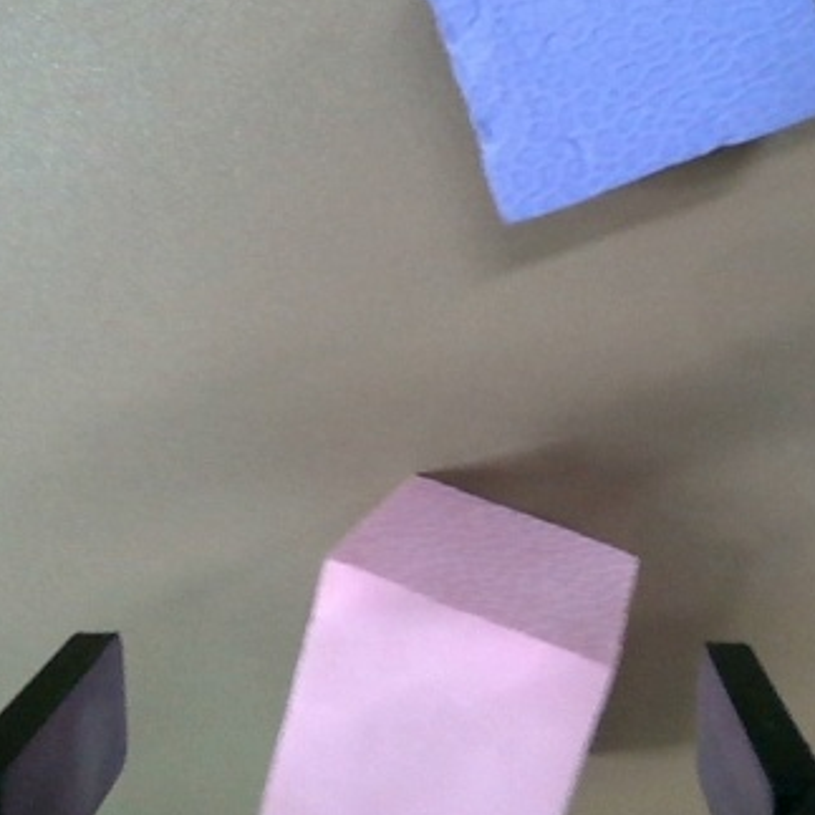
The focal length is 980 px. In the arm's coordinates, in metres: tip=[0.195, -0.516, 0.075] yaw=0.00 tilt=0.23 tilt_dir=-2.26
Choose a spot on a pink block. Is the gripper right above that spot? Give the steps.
Pink block: pixel (457, 712)
Where the gripper would land: (438, 614)
Error right in the picture ≈ 0.004 m
Error up in the picture ≈ -0.018 m
Picture right, in the arm's axes = (cos(yaw), sin(yaw)) = (cos(0.00), sin(0.00)) = (1.000, 0.000)
Picture up, in the arm's axes = (-sin(yaw), cos(yaw)) = (0.000, 1.000)
Move = error right × picture right + error up × picture up = 0.004 × (1.000, 0.000) + (-0.018) × (0.000, 1.000) = (0.004, -0.018) m
New position = tip + move = (0.195, -0.516) + (0.004, -0.018) = (0.199, -0.534) m
Distance to move = √(0.004² + (-0.018)²) = 0.018 m
Lined up (within 0.02 m)? 0.018 < 0.02, so yes
